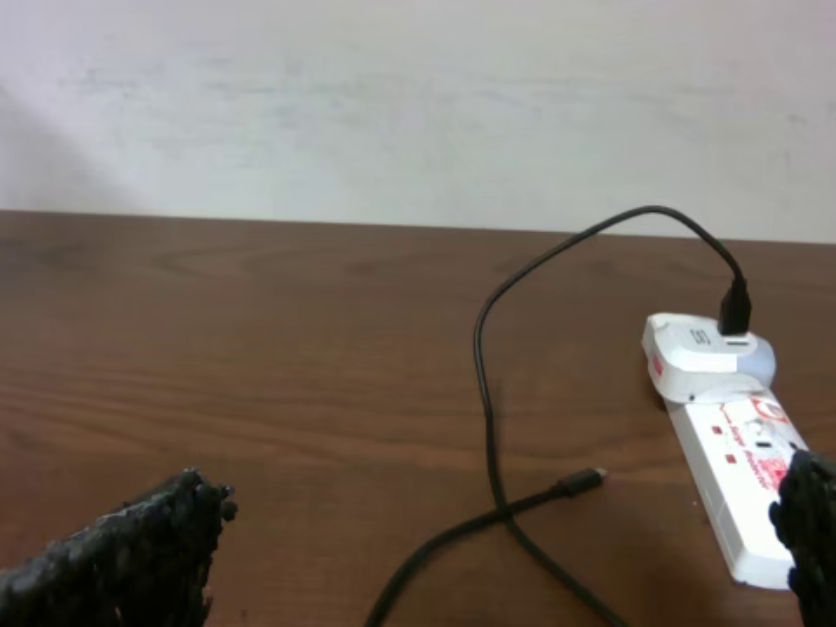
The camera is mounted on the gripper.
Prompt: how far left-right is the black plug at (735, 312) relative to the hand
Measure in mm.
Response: right by 151 mm

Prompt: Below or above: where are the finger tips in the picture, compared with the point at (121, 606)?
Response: above

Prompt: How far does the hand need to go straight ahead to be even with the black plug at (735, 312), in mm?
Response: about 235 mm

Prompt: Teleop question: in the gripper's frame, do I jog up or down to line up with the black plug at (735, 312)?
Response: down

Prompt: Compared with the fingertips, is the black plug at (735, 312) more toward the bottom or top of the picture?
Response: top

